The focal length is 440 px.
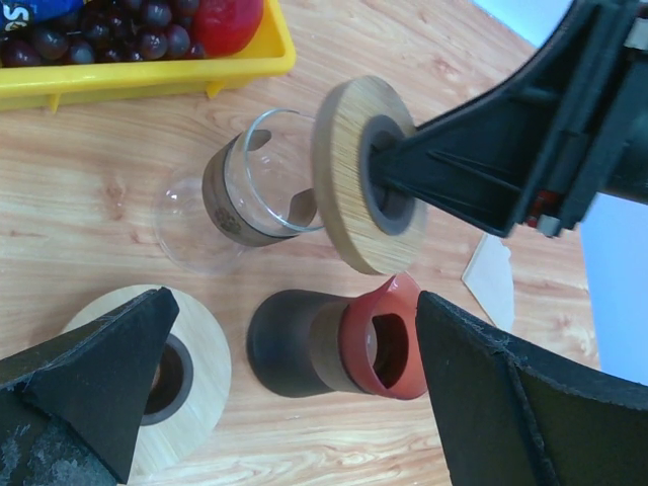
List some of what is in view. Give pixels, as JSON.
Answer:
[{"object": "clear glass vessel", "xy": [226, 197]}]

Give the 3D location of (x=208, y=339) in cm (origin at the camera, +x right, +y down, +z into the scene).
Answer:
(-8.2, 6.9, 30.5)

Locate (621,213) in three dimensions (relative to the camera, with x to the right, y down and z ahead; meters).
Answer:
(0.533, -0.054, 0.820)

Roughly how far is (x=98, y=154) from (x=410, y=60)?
42.1cm

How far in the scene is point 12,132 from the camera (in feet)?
0.90

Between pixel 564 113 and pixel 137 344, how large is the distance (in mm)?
177

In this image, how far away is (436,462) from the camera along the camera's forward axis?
0.47 meters

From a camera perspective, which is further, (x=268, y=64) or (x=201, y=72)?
(x=268, y=64)

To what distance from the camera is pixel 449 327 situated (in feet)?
0.39

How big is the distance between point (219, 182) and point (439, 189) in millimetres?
124

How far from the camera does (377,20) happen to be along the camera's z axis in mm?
546

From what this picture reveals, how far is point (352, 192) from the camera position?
0.19 metres

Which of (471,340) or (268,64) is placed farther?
(268,64)

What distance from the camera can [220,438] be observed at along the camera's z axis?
32.3cm

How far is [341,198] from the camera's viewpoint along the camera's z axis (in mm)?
187

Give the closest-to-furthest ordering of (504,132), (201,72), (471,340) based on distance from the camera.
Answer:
(471,340) < (504,132) < (201,72)

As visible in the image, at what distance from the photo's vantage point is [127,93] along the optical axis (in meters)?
0.32

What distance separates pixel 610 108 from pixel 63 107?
12.62 inches
